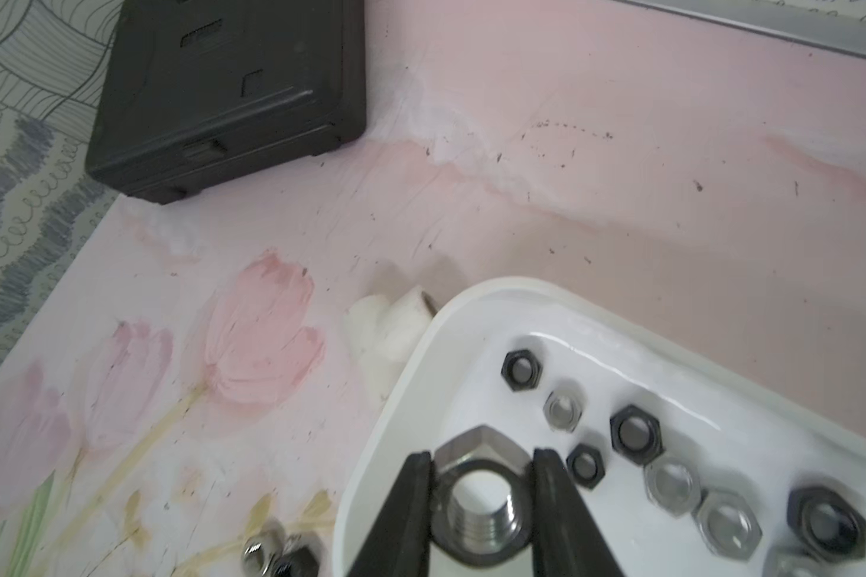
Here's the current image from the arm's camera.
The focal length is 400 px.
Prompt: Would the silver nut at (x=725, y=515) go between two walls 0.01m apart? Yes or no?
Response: no

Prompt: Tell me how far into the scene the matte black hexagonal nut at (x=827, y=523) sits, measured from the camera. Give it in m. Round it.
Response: 0.17m

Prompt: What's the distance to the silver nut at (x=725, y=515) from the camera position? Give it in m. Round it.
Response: 0.19m

